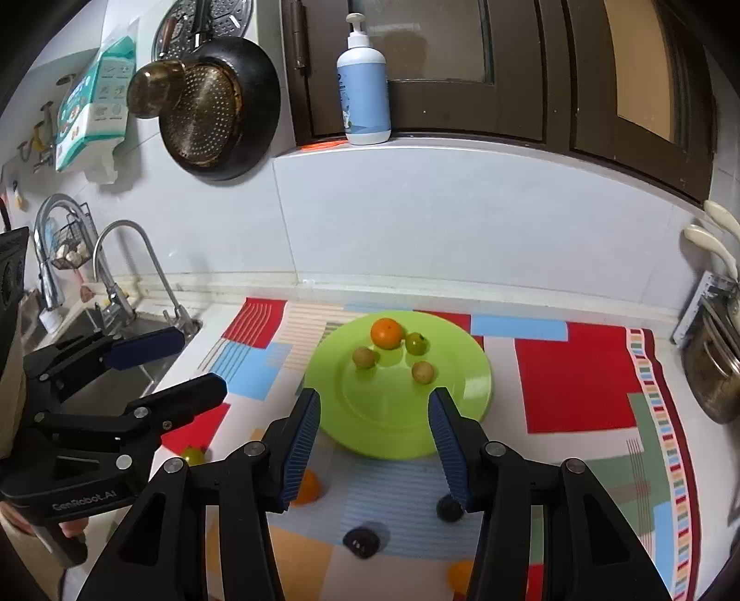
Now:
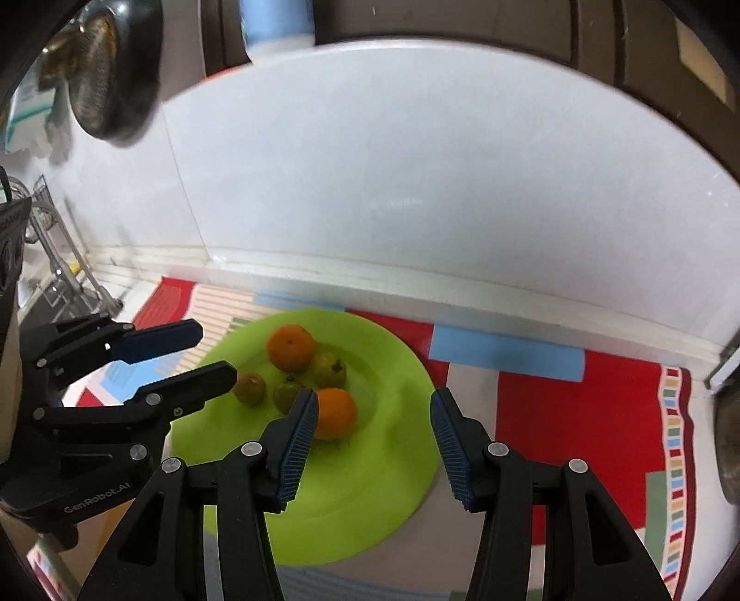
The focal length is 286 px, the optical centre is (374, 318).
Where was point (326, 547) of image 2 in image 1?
hidden
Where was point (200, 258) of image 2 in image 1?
[290, 280]
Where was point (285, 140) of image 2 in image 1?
[379, 200]
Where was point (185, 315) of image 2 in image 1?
[280, 325]
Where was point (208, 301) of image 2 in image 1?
[303, 313]
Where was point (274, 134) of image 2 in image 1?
[371, 195]
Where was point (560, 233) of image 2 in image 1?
[540, 249]
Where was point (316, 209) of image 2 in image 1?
[396, 244]
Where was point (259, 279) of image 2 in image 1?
[346, 293]
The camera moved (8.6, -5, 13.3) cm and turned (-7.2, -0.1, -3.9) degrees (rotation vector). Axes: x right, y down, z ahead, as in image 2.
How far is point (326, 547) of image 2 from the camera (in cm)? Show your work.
Same point in image 1: hidden, so can't triangulate
Depth by eye: about 13.2 cm
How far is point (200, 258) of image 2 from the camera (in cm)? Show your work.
Same point in image 1: (290, 280)
Lens distortion: too large to triangulate
Depth by eye: about 30.0 cm
